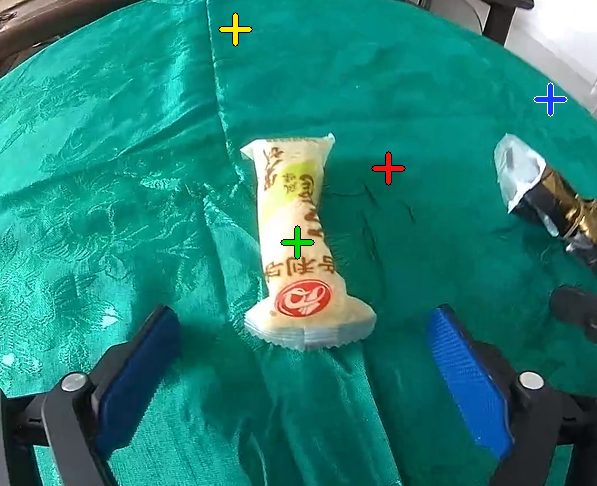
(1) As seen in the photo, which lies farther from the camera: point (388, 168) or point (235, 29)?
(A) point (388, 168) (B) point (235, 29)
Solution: (B)
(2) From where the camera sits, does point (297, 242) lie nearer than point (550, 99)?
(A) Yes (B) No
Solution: (A)
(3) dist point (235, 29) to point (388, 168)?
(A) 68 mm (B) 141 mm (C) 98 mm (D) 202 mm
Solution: (D)
